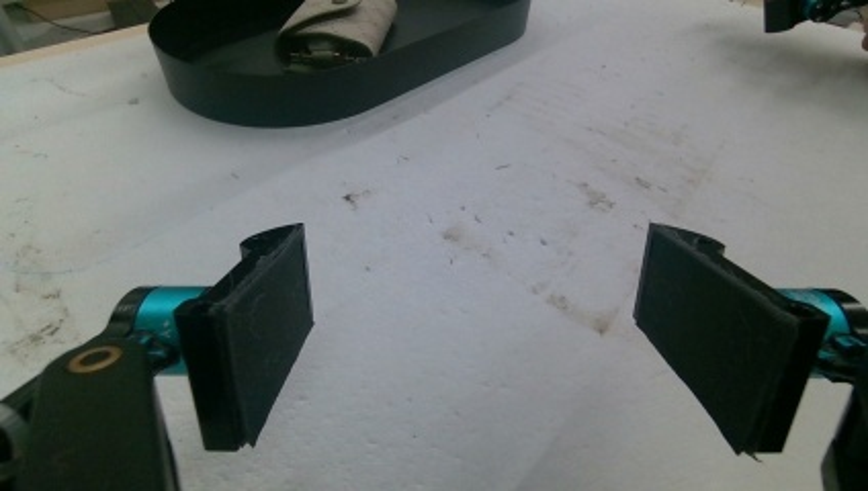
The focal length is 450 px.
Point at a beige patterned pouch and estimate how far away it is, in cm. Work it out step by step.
Pixel: (336, 29)
Opposite edges: (279, 35), (385, 35)
Span in pixels = 385 - 279 = 106 px
Real span ≈ 6.9 cm
Depth = focal length × real span / span in pixels = 450 × 6.9 / 106 = 29.3 cm
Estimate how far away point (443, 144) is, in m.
0.239
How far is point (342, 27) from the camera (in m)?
0.277
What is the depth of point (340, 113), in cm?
24.8
